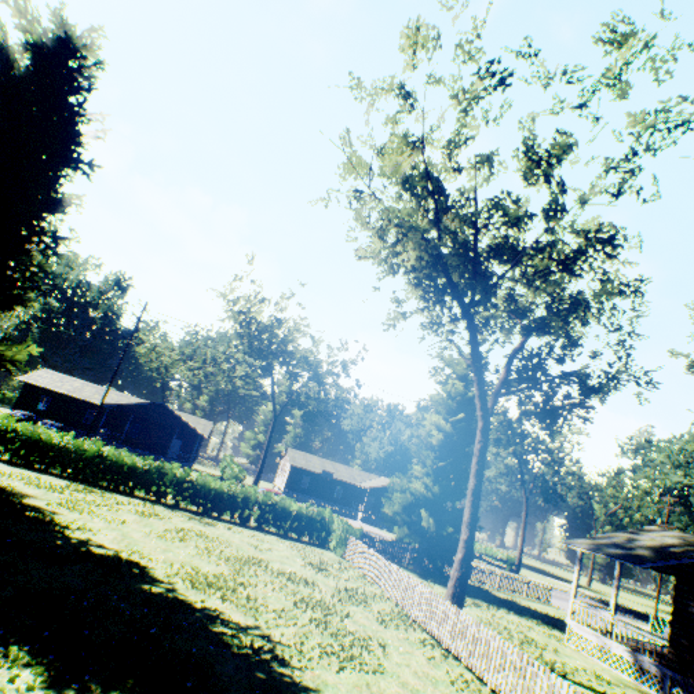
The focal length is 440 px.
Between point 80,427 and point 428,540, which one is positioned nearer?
point 428,540

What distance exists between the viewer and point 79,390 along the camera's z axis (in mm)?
53122

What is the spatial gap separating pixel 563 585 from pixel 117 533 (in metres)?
57.2

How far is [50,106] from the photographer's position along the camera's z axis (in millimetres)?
20257

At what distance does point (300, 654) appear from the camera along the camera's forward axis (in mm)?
9961

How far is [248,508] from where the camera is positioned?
27.1 m

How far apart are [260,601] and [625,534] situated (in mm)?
19418

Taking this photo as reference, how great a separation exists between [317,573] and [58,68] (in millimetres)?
25340

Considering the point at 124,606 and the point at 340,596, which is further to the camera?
the point at 340,596

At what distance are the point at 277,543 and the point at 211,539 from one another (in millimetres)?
4966

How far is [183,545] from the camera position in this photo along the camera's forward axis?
666 inches

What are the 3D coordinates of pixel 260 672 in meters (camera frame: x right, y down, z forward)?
(-1.74, 6.67, 8.62)

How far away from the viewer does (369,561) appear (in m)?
21.2

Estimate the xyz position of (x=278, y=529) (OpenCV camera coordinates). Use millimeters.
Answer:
(-4229, 11527, 27001)

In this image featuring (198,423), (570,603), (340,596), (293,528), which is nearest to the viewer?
(340,596)

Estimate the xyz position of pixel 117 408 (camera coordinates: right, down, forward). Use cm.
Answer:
(-2491, 692, 4836)

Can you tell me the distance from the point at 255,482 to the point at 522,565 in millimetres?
50872

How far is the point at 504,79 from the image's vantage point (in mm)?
15715

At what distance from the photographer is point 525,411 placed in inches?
850

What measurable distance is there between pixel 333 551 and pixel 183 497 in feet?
31.3

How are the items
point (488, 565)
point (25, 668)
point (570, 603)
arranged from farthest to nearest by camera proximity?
1. point (488, 565)
2. point (570, 603)
3. point (25, 668)

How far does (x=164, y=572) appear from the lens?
13119 mm

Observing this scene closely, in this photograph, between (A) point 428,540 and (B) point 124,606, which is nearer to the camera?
(B) point 124,606
